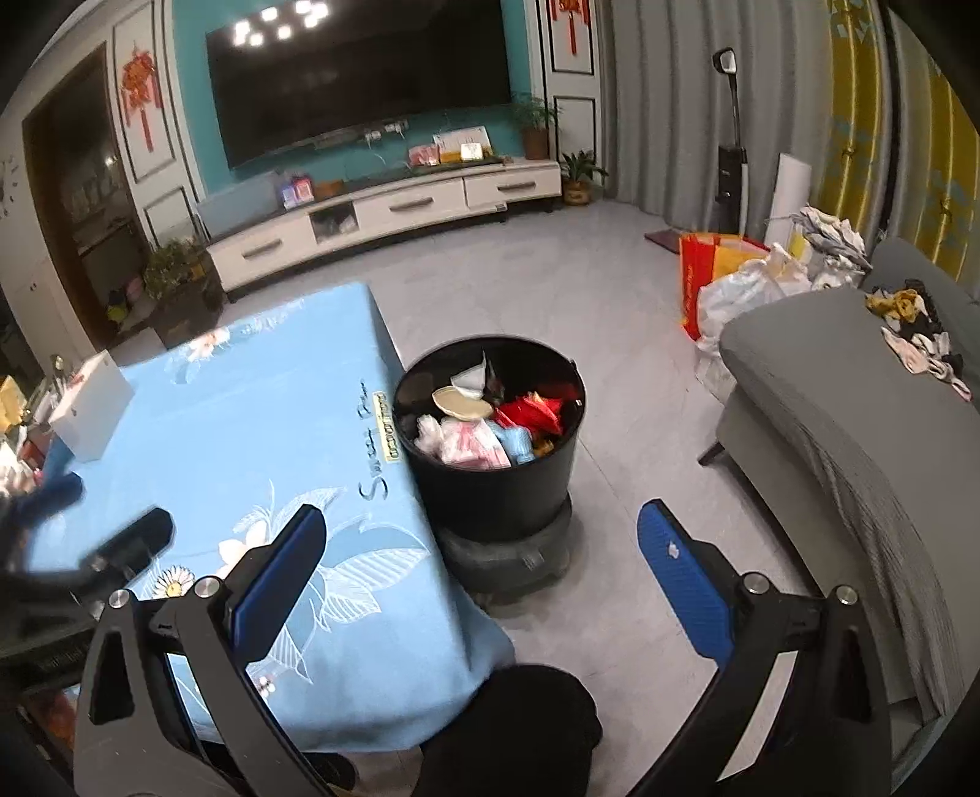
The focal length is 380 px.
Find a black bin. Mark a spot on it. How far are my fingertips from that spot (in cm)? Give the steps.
Where the fingertips would meet: at (488, 502), depth ≈ 12.9 cm
Black bin: at (505, 504), depth ≈ 39.1 cm
Forward = object depth − fingertip depth = 39.1 − 12.9 = 26.2 cm
Right of the fingertips ≈ 2.0 cm
Down from the fingertips ≈ 7.6 cm
Distance = √(forward² + right² + down²) = √(26.2² + 2.0² + 7.6²) = 27.4 cm
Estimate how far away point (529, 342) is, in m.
0.481
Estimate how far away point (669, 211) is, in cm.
194.4
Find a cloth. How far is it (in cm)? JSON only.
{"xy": [267, 416], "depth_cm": 43.8}
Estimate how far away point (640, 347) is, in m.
1.126
